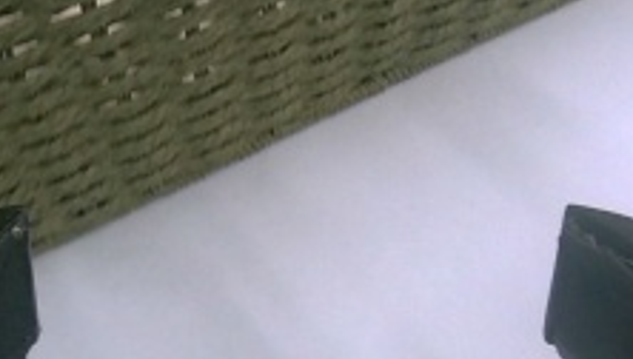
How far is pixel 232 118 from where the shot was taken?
0.746 feet

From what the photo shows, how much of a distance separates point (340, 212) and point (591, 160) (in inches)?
3.95

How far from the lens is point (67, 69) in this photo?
17.1 cm

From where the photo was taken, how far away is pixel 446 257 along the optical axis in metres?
0.229

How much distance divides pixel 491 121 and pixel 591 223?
18.2 cm

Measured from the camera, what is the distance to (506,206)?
0.796 ft

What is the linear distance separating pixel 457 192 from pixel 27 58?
0.161 metres

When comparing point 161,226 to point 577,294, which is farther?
point 161,226

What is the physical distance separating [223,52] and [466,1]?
4.27 inches

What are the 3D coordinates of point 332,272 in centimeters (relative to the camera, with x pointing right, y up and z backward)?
(0.5, -3.3, -22.5)

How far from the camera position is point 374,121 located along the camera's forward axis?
0.264 m

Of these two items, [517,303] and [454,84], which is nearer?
[517,303]

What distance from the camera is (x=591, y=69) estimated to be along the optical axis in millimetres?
283

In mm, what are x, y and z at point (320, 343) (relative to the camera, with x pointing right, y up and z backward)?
(1, -55, -209)

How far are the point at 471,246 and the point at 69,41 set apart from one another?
154 millimetres

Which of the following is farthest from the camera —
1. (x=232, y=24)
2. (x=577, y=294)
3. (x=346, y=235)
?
(x=346, y=235)

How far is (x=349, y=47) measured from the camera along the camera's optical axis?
238 mm

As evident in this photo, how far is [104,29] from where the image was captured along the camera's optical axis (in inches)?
6.69

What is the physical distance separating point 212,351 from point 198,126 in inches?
3.11

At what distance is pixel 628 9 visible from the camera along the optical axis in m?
0.304

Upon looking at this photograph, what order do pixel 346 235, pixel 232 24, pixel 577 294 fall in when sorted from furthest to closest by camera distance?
1. pixel 346 235
2. pixel 232 24
3. pixel 577 294

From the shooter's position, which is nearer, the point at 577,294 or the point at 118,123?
the point at 577,294

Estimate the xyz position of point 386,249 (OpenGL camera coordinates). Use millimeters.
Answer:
(25, -26, -231)
